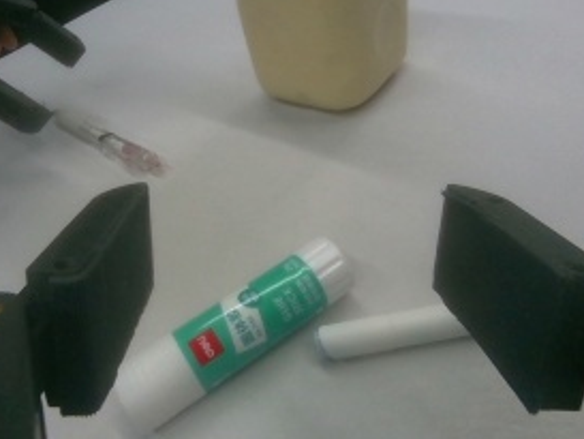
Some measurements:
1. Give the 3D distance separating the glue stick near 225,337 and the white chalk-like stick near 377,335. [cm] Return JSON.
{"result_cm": 5.5}
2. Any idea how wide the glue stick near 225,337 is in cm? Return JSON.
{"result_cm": 2.3}
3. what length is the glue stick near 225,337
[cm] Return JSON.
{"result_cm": 9.5}
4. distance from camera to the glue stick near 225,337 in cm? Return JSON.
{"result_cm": 16.6}
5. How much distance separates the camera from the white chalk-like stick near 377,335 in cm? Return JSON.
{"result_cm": 16.7}
